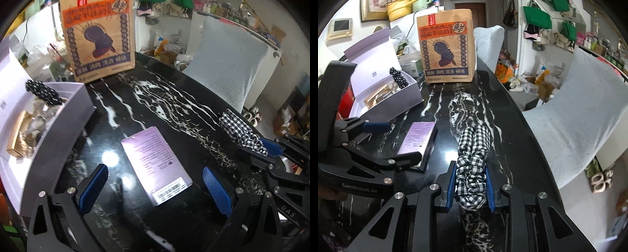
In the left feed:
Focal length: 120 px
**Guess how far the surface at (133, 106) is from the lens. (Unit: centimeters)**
I'd say 20.2 centimeters.

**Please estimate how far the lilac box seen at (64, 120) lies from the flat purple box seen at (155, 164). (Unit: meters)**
My estimate is 0.136 meters.

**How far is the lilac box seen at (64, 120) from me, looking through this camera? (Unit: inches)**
The camera is 5.1 inches from the lilac box seen at (64, 120).

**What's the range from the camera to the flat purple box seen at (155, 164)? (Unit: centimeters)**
The camera is 13.2 centimeters from the flat purple box seen at (155, 164).

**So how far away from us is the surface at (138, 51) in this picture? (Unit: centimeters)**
About 170.2 centimeters.

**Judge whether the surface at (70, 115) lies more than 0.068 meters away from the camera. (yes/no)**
yes

